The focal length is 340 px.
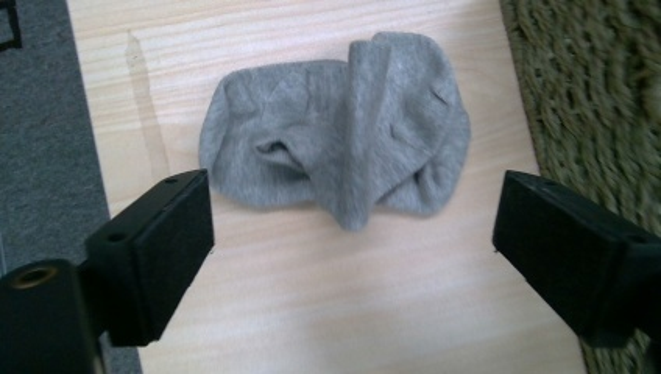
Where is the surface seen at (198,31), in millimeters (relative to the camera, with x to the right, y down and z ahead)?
(-75, -88, 191)

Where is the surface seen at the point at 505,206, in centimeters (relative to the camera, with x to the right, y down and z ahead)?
(4.9, 0.5, 9.5)

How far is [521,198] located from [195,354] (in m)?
0.181

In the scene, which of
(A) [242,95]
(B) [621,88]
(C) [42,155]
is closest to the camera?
(B) [621,88]

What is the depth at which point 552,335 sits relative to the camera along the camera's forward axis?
192 mm

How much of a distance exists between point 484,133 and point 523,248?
0.122 meters

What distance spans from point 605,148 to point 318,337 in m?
0.167

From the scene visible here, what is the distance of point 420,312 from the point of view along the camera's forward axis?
190 millimetres

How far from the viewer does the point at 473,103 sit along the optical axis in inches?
7.65

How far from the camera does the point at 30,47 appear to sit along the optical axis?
32.40 inches

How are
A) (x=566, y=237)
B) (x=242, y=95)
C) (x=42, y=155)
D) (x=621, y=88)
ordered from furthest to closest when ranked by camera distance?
(x=42, y=155) > (x=242, y=95) > (x=621, y=88) > (x=566, y=237)

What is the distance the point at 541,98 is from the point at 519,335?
132 mm

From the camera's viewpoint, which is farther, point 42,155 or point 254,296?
point 42,155

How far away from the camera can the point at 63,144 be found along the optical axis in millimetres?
817

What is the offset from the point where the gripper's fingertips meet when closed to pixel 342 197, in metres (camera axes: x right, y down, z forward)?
(-0.004, 0.003, 0.059)

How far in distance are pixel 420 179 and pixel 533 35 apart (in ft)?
0.313

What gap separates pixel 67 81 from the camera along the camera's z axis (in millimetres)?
820

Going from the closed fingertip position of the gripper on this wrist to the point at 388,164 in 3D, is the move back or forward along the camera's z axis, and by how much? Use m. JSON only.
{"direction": "forward", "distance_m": 0.067}

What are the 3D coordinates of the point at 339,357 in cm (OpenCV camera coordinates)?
(0.5, 9.5, 18.8)

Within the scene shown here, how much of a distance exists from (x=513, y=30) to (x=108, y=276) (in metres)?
0.219

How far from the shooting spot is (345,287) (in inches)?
7.44

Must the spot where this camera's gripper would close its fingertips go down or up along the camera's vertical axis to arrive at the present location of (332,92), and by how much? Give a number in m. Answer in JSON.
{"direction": "up", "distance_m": 0.053}

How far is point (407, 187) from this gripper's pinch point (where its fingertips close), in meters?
0.081

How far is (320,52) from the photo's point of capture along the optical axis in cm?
19.3

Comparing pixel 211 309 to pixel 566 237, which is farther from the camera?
pixel 211 309

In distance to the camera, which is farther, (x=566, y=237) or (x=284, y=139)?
(x=284, y=139)

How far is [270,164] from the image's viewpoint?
181 mm
